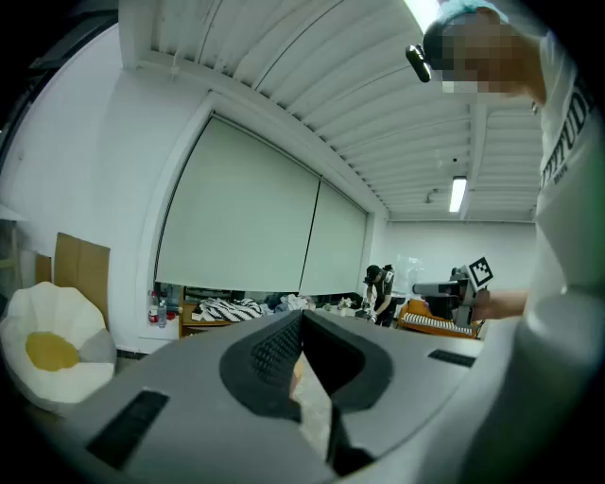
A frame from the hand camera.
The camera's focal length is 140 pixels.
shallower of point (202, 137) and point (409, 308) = point (202, 137)
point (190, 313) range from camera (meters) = 0.9
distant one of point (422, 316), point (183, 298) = point (422, 316)
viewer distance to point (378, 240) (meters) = 3.4
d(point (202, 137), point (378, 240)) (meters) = 3.9
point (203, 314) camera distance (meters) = 0.9
